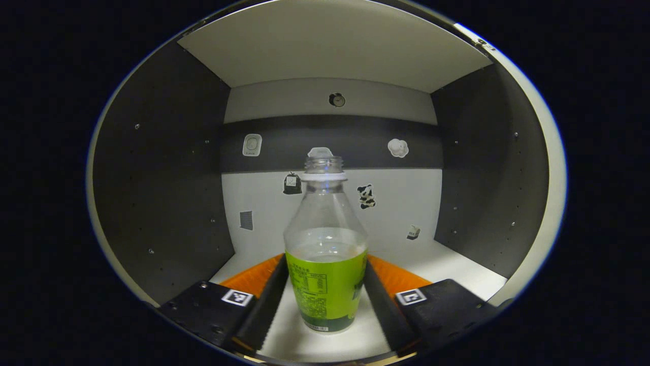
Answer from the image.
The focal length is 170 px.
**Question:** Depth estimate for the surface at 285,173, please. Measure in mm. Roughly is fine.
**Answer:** Roughly 270 millimeters from the viewpoint.

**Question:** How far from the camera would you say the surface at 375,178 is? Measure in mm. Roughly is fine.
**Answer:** Around 287 millimeters.

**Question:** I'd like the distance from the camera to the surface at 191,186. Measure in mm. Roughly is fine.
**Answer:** Somewhere near 179 millimeters.

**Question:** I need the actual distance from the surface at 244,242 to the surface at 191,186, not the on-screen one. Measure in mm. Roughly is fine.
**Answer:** Best guess: 162 millimeters.

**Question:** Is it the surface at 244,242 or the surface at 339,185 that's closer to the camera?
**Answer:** The surface at 339,185 is nearer the lens.

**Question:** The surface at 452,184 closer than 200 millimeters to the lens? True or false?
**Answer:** False.

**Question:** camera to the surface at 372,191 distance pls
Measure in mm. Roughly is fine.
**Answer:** Its depth is about 288 millimeters.

